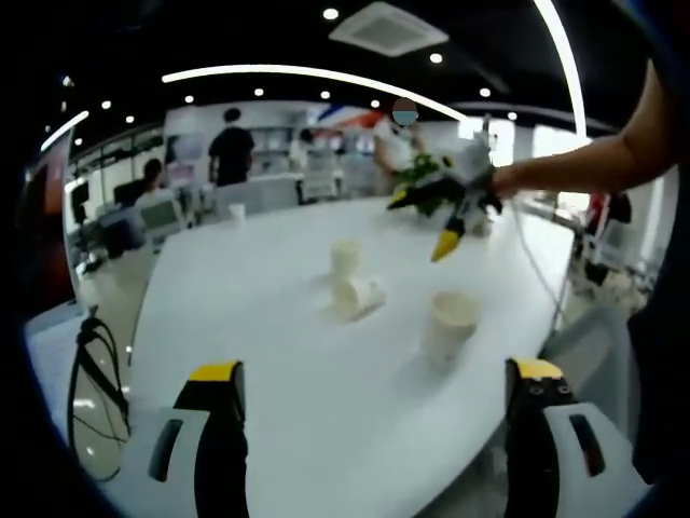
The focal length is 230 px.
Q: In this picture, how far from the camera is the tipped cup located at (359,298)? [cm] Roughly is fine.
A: 42 cm, roughly.
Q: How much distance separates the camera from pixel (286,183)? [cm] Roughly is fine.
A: It's 122 cm away.
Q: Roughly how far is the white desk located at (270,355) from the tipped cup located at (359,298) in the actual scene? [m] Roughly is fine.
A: Around 0.19 m, point to point.
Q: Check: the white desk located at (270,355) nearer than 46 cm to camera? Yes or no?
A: yes
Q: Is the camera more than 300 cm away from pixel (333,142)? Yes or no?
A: yes
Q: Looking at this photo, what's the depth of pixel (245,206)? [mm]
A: The camera is 1093 mm from pixel (245,206).
